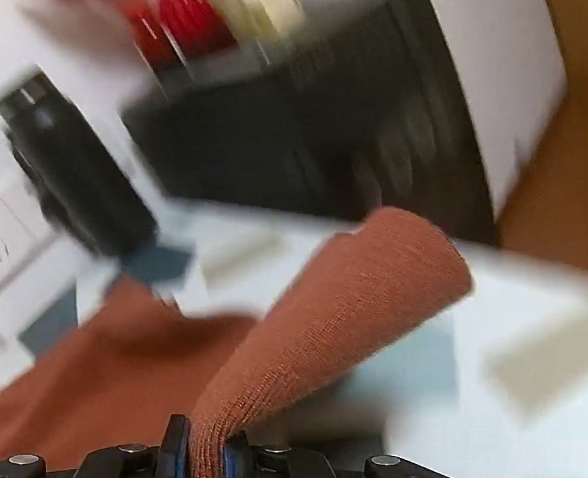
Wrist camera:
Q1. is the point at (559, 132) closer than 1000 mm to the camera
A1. no

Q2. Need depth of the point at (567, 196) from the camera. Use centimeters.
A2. 144.5 cm

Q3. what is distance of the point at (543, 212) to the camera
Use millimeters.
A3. 1439 mm

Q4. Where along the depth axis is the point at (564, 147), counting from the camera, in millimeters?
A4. 1639 mm

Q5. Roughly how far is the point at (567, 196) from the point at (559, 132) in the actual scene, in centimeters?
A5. 41.8 cm

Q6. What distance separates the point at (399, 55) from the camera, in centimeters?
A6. 53.9 cm

